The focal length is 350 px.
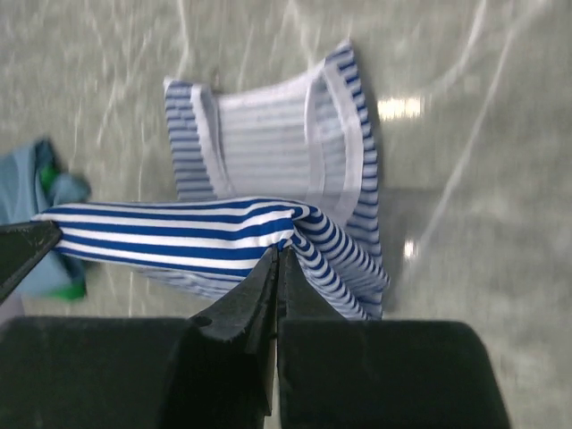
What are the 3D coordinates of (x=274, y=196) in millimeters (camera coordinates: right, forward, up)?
(-16, 298, 14)

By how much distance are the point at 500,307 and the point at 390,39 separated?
188 millimetres

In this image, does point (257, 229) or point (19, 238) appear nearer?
point (257, 229)

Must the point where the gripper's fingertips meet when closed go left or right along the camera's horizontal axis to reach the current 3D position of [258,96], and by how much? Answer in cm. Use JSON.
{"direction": "left", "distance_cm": 2.3}

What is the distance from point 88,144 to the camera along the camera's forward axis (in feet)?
1.37

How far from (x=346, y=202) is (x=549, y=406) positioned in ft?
0.61

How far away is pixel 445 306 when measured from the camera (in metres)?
0.24

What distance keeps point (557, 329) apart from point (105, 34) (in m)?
0.47

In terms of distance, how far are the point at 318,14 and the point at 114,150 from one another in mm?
273

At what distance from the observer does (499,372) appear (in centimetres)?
23.6

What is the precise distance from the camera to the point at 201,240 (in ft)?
0.65

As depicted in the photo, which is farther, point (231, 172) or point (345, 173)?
point (231, 172)

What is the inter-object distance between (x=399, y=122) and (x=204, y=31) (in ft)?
0.61

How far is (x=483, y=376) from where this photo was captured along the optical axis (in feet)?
0.10

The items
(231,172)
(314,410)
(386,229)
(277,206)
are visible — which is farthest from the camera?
(231,172)

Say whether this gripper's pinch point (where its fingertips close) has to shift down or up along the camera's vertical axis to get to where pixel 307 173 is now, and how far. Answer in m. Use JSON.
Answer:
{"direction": "up", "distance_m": 0.049}

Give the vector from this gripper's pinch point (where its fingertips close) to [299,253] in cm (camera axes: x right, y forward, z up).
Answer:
(0.8, 1.3, 0.0)

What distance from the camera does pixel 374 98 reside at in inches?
9.44

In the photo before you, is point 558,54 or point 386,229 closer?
point 558,54

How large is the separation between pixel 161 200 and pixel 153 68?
0.13m

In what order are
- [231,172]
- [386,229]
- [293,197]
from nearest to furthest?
[386,229], [293,197], [231,172]

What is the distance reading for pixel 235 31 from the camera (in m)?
0.28

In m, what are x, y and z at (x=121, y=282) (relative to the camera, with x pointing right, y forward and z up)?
(-0.219, 0.445, -0.089)

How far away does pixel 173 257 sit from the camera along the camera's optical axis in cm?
20.5

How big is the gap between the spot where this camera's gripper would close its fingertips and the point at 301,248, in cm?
1.6

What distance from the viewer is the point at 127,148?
1.253 ft

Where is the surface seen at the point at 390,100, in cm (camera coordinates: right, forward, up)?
(6.5, 23.5, 7.5)
